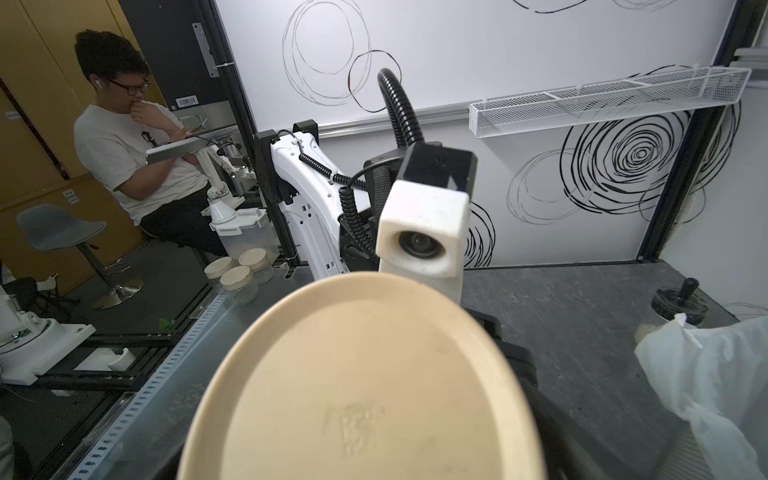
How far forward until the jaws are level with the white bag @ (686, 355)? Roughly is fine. It's 9 cm.
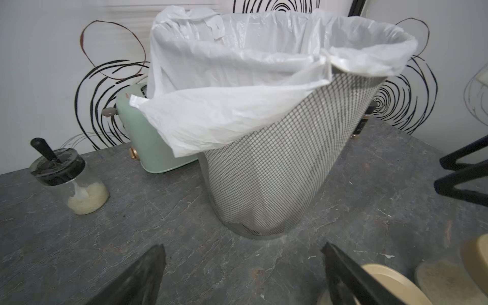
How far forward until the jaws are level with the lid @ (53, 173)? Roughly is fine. It's 16 cm.
